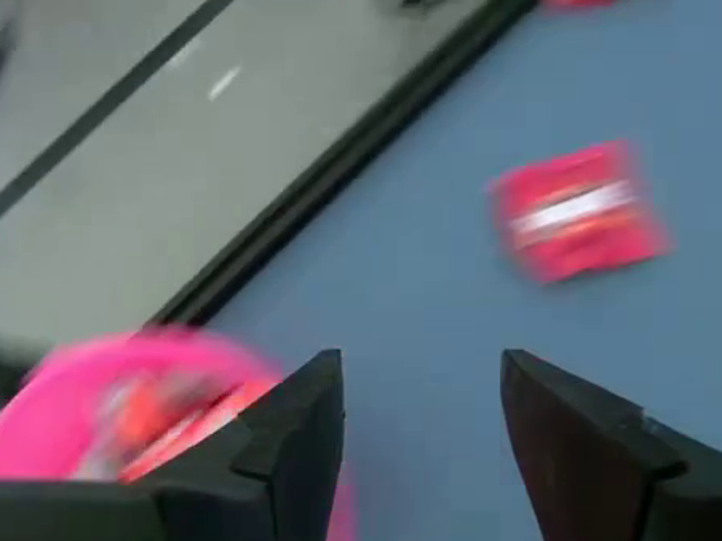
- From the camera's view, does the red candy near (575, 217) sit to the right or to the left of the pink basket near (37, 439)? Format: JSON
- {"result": "right"}
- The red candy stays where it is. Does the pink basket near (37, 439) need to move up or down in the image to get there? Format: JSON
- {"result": "up"}
